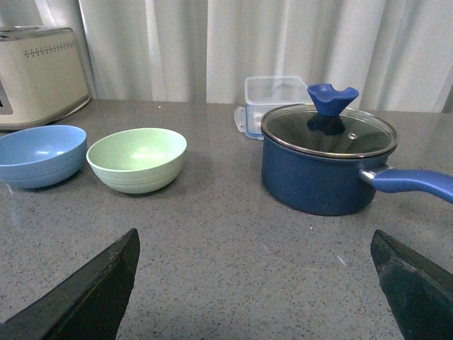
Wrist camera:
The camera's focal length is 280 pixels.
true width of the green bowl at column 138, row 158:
12.1 centimeters.
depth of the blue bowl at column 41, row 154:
44.2 centimeters.
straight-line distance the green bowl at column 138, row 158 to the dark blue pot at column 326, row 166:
27.7 centimeters.
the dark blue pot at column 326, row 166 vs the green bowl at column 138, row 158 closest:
The dark blue pot.
